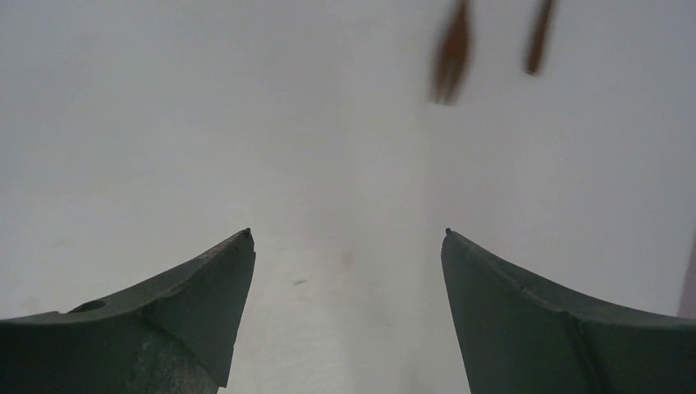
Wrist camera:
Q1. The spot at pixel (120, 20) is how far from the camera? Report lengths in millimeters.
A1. 237 millimeters

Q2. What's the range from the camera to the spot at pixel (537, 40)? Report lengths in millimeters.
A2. 254 millimeters

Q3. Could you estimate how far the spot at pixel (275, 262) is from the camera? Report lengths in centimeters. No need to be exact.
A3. 31 centimeters

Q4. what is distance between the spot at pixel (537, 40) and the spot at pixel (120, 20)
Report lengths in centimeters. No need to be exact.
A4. 29 centimeters

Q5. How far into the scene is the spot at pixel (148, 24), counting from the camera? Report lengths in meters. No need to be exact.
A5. 0.24 meters

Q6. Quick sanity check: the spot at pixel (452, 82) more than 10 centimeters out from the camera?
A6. yes

